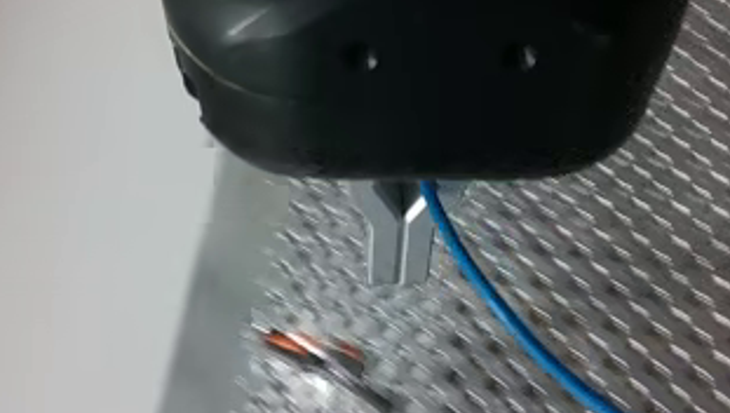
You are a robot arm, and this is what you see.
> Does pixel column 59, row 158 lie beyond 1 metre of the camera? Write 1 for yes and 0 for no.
0
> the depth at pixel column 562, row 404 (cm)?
That's 37 centimetres.
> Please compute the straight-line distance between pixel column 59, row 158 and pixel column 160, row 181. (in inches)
Around 3 inches, point to point.
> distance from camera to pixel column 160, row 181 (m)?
I'd estimate 0.48 metres.
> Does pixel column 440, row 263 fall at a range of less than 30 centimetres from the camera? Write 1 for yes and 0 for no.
0
